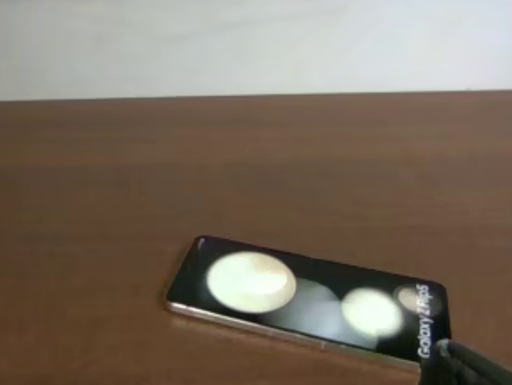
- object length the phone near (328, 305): 7 in
